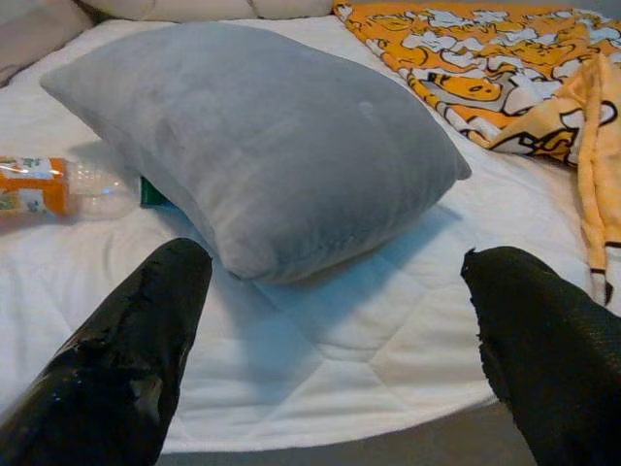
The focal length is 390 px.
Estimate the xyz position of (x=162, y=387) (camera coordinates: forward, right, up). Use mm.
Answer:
(69, -26, -27)

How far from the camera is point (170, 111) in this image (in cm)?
29.7

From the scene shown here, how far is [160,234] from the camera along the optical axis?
36.8 cm

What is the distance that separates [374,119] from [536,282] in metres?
0.24

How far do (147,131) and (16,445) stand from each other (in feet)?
0.96

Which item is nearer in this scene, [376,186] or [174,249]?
[174,249]

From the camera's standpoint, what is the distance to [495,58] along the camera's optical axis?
2.514ft

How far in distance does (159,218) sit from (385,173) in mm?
227

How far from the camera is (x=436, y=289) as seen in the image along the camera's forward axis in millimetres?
338

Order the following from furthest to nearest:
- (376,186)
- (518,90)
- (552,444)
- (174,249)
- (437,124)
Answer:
1. (518,90)
2. (437,124)
3. (376,186)
4. (174,249)
5. (552,444)

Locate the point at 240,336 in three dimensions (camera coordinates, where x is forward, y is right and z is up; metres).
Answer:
(0.308, -0.053, -0.080)

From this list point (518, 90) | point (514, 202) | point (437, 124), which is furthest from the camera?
point (518, 90)

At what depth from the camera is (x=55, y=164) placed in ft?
1.18

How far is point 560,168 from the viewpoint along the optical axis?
0.48 m

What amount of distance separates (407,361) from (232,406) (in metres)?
0.14

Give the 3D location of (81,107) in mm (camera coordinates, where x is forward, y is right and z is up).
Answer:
(395, -227, 127)

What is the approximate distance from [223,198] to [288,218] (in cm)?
4.4

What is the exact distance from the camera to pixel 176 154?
0.28 m

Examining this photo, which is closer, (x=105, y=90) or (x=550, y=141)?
(x=105, y=90)

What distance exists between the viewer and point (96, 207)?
0.40 metres

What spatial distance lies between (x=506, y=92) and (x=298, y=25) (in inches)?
25.35

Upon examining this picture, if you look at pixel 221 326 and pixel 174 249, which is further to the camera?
pixel 221 326

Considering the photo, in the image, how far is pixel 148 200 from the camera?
399mm
